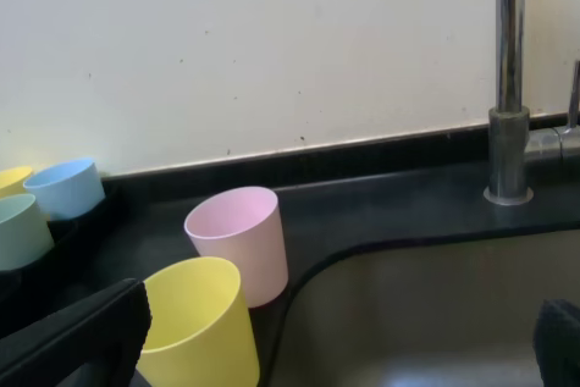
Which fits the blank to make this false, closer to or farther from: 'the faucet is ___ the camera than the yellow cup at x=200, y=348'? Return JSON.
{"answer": "closer to"}

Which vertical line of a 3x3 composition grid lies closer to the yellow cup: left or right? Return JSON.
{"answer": "left"}

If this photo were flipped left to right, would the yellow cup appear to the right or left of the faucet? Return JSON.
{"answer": "right"}

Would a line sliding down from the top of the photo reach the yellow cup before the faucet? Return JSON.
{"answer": "no"}

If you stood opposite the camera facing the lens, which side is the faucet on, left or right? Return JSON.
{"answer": "left"}

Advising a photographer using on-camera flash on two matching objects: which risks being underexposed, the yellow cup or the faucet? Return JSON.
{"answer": "the faucet"}

